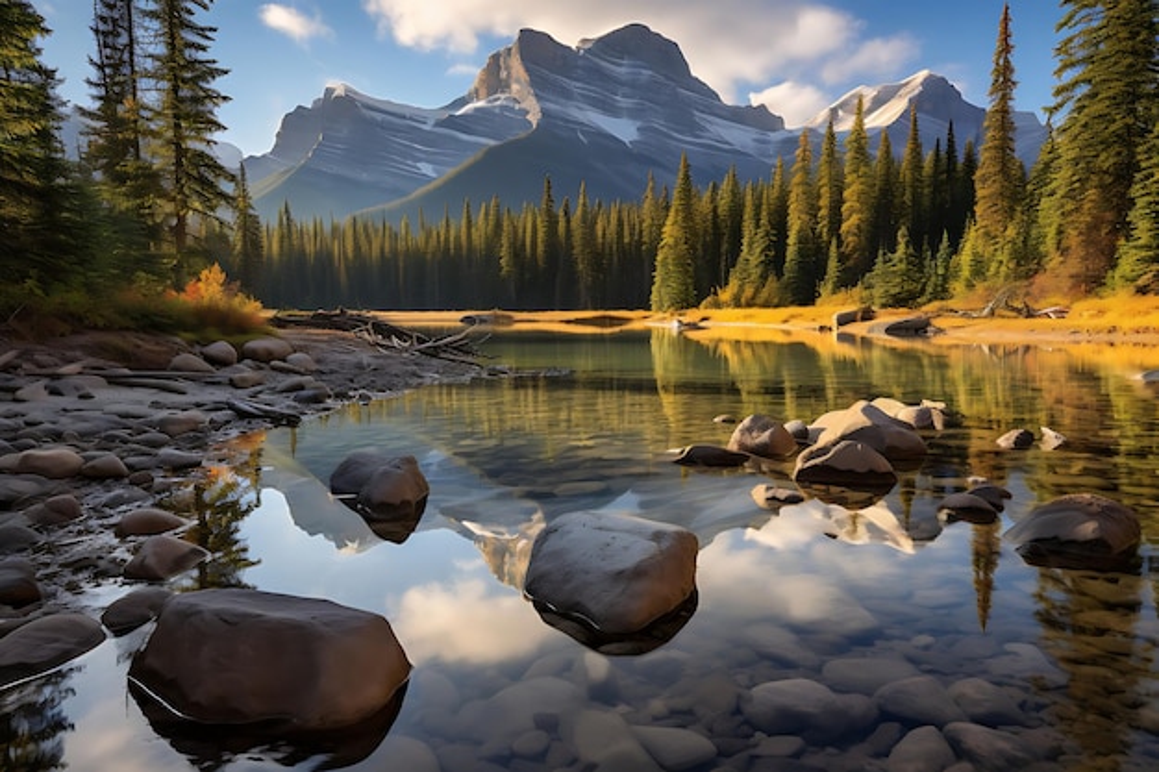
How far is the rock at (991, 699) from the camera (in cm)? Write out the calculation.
Endpoints: (949, 687), (1025, 722)
Actual size ≈ 38.1 cm
Apparent size = √((1025 - 949)² + (722 - 687)²) = 84 px
Focal length ≈ 710 px
Distance from the camera = focal length × actual size / apparent size = 710 × 38.1 / 84 = 322.0 cm
